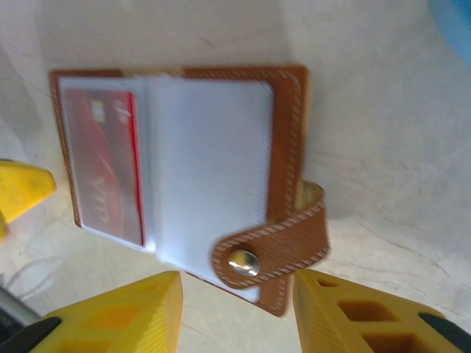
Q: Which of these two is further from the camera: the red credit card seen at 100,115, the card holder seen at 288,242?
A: The red credit card
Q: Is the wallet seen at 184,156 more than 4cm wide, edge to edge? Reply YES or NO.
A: YES
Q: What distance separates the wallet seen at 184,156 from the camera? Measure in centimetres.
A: 13.2cm
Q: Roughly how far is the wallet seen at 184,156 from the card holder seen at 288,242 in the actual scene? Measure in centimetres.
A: 6.1cm
